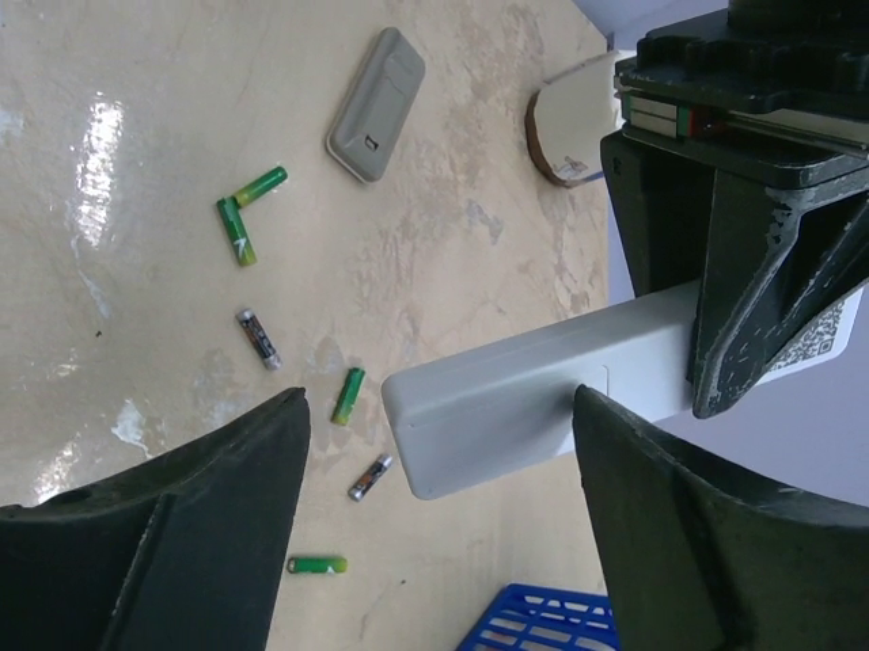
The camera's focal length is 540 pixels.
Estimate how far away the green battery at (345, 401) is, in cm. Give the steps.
True size: about 4.2 cm
Edges: (338, 423), (358, 368)
Apparent size = sqrt((358 - 338)^2 + (423 - 368)^2) = 59 px
Distance = focal length * true size / apparent size = 540 * 4.2 / 59 = 38.4 cm
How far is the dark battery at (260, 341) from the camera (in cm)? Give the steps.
True size: about 4.3 cm
Edges: (242, 310), (277, 368)
Apparent size = sqrt((277 - 242)^2 + (368 - 310)^2) = 68 px
Distance = focal length * true size / apparent size = 540 * 4.3 / 68 = 34.1 cm
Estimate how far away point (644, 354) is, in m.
0.149
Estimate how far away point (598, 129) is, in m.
0.523
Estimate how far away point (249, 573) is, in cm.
10.3
